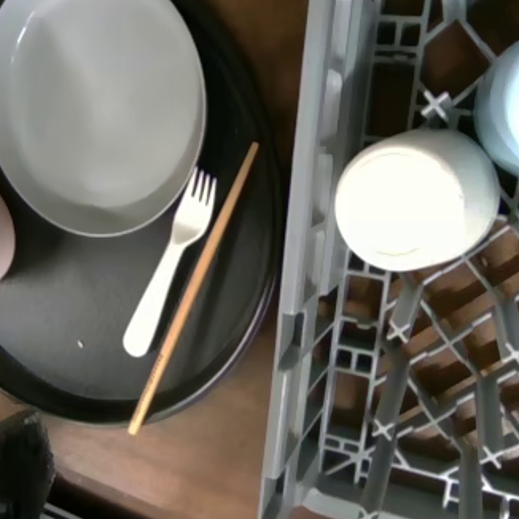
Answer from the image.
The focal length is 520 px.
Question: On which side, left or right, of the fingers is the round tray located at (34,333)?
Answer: Left, as far as I can tell.

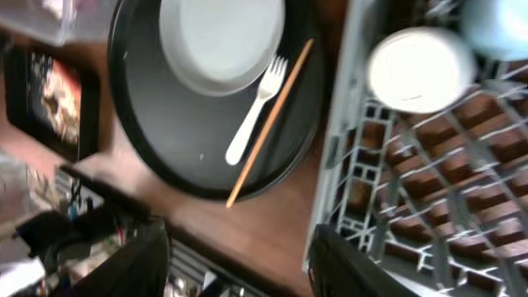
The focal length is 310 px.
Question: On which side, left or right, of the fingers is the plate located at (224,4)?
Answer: Left, as far as I can tell.

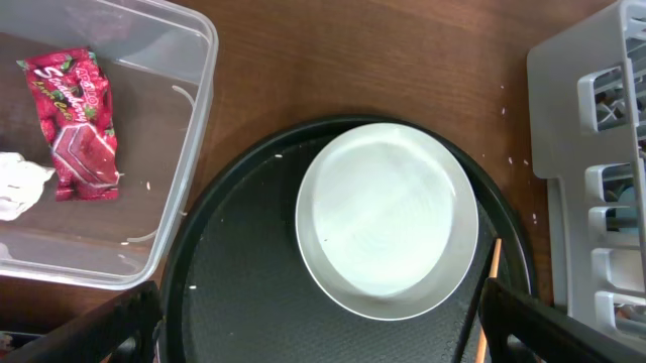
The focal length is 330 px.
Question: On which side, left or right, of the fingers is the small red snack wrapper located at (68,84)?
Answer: Left, as far as I can tell.

